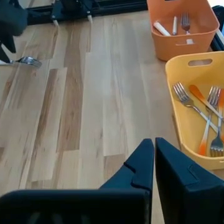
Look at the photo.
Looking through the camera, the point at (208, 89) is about 39.6 centimetres away.
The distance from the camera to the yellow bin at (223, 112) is 36.4 centimetres.
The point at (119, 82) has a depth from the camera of 46.0 centimetres.
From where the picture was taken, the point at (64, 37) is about 59.5 centimetres away.
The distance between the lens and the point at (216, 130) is 34.6 centimetres.
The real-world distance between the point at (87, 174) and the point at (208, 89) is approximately 28.8 centimetres.
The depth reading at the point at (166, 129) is 37.0 centimetres.
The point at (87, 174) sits 34.5 centimetres from the camera.
